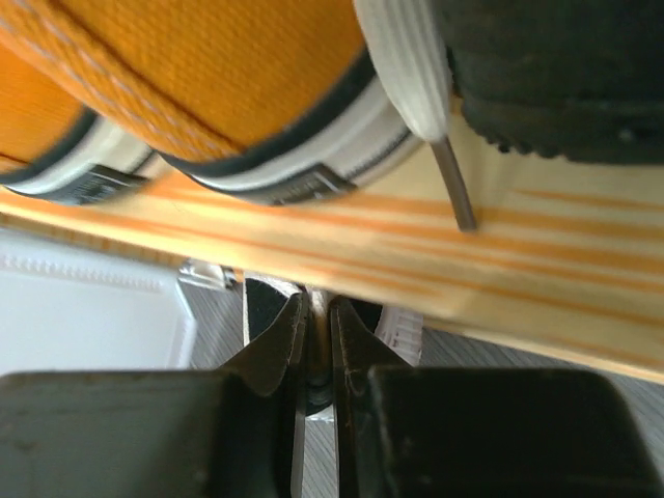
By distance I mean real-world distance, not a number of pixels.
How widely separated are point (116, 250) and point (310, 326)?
0.489ft

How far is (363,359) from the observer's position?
0.086 meters

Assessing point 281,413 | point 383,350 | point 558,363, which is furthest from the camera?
point 558,363

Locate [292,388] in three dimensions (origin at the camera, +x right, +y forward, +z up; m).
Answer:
(-0.006, 0.074, -0.025)

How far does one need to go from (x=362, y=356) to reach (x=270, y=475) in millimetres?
33

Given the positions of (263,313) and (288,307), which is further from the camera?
(263,313)

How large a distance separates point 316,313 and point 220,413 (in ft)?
0.296

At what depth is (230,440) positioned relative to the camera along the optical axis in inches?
1.56

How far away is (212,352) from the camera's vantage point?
28.1 cm

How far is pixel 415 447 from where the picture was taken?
1.23 inches

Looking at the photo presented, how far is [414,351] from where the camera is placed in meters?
0.154

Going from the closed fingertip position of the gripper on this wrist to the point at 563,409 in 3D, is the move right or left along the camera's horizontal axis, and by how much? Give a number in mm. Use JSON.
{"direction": "right", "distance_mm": 21}

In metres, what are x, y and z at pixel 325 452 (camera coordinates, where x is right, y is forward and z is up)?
(-0.001, 0.230, -0.113)

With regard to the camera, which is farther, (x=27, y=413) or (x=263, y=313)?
(x=263, y=313)

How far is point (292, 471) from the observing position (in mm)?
74

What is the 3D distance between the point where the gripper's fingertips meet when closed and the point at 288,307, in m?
0.026

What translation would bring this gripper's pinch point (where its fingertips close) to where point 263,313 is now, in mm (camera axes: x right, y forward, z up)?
(-23, 13, -6)

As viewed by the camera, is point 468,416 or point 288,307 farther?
point 288,307

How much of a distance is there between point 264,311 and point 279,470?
9.8 cm

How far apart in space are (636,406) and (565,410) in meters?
0.188

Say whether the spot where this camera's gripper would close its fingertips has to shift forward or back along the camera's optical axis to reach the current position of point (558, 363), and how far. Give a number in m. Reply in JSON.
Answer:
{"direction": "forward", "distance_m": 0.038}

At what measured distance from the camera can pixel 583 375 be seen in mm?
34

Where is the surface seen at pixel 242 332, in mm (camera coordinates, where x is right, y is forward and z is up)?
(-56, 273, -53)

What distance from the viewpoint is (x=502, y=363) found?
199 mm

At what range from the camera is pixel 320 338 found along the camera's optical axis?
0.120 meters

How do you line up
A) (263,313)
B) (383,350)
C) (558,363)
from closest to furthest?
1. (383,350)
2. (263,313)
3. (558,363)
